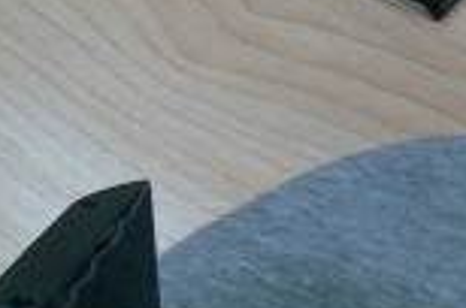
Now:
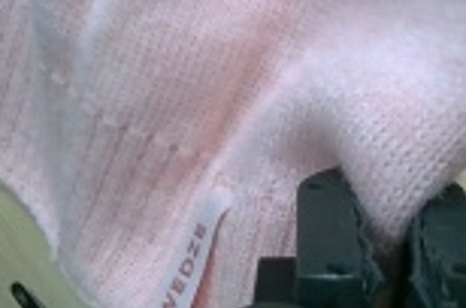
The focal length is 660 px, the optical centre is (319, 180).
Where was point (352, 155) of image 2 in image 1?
out of view
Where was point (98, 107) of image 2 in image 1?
out of view
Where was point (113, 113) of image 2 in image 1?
out of view
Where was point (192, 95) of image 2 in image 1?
out of view
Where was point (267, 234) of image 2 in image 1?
out of view
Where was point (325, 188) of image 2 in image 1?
moved
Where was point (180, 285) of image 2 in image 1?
out of view
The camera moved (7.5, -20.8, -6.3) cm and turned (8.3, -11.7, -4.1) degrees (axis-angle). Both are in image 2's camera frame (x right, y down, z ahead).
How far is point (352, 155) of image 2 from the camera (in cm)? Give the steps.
In image 1: out of view, so can't triangulate
Depth: about 10.3 cm
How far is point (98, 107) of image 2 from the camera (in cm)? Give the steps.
In image 1: out of view, so can't triangulate
Depth: about 15.0 cm
